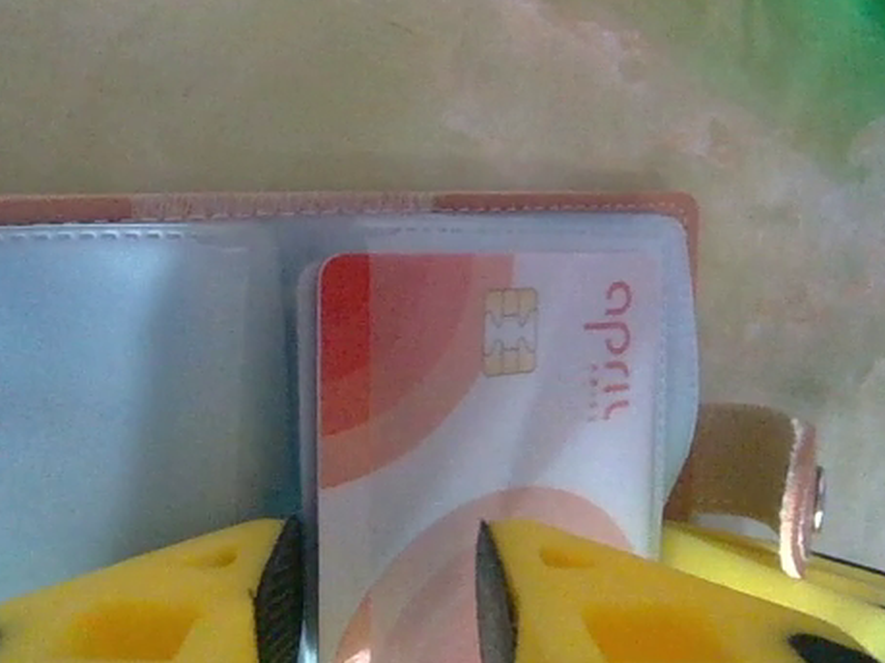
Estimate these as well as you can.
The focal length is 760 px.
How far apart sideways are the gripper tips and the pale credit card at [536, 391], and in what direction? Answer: Best guess: 1.9 centimetres to the right.
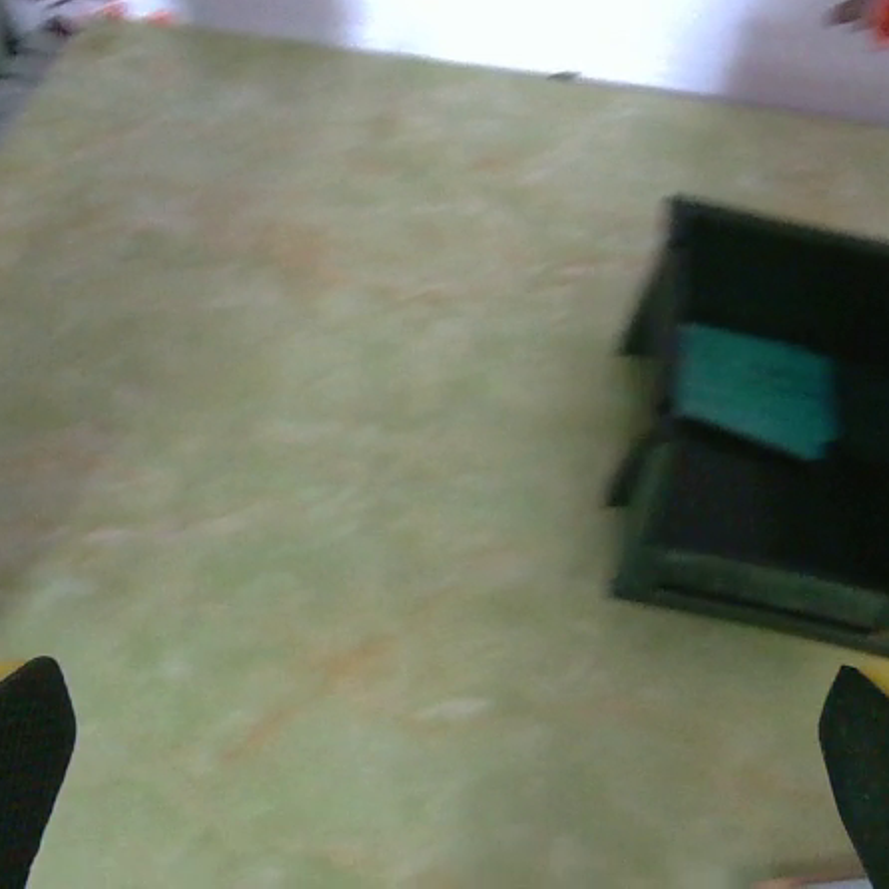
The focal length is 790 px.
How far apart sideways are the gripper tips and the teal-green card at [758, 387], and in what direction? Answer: Best guess: 15.1 centimetres to the right.
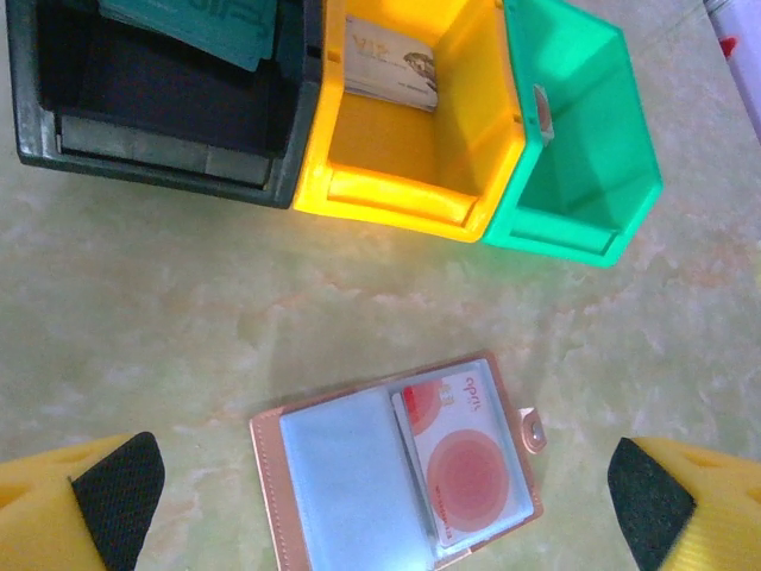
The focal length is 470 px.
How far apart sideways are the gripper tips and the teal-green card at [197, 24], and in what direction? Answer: Best guess: 11.5 centimetres to the left.
